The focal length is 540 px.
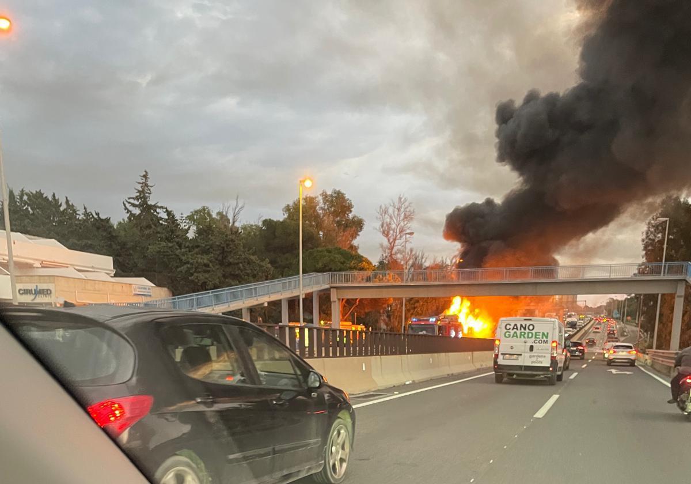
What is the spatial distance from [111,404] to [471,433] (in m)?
6.55

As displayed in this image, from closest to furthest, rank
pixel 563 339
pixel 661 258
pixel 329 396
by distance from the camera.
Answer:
pixel 329 396
pixel 563 339
pixel 661 258

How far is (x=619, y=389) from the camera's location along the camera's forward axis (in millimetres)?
16266

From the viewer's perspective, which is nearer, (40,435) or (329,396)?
(40,435)

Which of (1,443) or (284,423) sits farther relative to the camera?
(284,423)

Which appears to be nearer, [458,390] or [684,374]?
[684,374]

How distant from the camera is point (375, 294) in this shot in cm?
4784

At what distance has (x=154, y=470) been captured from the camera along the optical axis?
307 cm

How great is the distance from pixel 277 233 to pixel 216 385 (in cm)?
5887

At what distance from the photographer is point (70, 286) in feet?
17.9

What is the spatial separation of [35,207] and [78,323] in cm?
226

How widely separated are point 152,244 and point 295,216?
4411 cm

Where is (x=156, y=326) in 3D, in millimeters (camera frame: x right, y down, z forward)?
(-1241, 557, 3529)

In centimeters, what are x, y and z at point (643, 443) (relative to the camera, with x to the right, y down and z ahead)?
(437, 295, 789)

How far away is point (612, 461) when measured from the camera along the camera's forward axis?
670 cm

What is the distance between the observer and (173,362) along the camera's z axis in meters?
3.46

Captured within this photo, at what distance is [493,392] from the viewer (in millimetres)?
14383

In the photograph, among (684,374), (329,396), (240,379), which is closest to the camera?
(240,379)

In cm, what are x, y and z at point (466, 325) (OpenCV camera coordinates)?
(1276, 880, 5691)

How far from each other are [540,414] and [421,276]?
3559cm

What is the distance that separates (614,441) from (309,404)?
554 centimetres

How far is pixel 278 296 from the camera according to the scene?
44.0 metres

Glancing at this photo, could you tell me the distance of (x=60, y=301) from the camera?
380 centimetres
